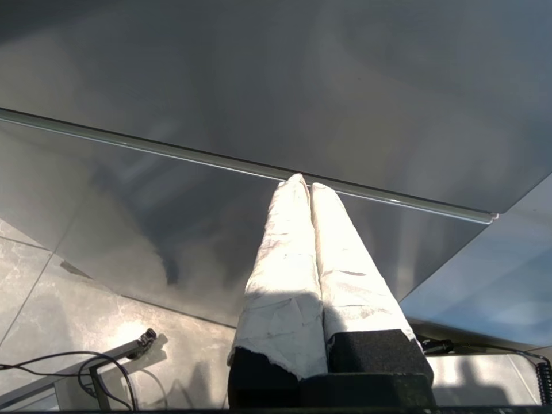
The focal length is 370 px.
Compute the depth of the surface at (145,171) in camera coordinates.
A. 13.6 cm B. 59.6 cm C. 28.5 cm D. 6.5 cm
C
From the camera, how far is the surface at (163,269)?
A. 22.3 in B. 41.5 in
A
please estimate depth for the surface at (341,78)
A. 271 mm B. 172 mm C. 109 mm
B
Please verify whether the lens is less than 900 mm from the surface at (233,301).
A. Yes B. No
A
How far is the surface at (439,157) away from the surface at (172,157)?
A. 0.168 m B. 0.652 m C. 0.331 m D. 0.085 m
A
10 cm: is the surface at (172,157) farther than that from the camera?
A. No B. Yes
B
